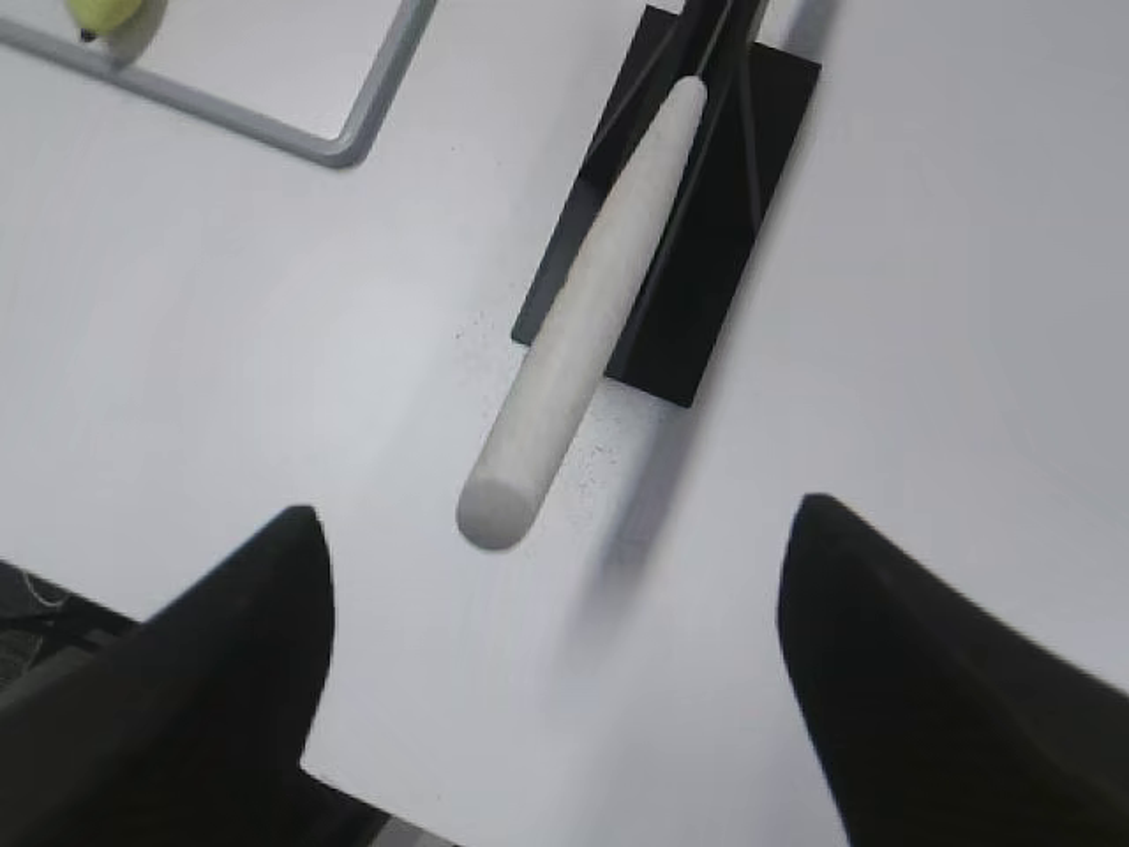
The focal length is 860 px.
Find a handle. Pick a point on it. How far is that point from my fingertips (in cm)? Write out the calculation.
Where the fingertips would meet: at (559, 572), depth ≈ 12.1 cm
Handle: at (583, 334), depth ≈ 20.4 cm
Ahead = object depth - fingertip depth = 20.4 - 12.1 = 8.3 cm
Right of the fingertips ≈ 0.5 cm
Down from the fingertips ≈ -3.9 cm
Straight-line distance = √(ahead² + right² + down²) = √(8.3² + 0.5² + (-3.9)²) = 9.2 cm
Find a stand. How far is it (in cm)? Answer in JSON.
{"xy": [734, 228], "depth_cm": 34.9}
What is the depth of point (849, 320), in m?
0.35
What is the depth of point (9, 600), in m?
1.01
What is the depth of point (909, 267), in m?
0.36
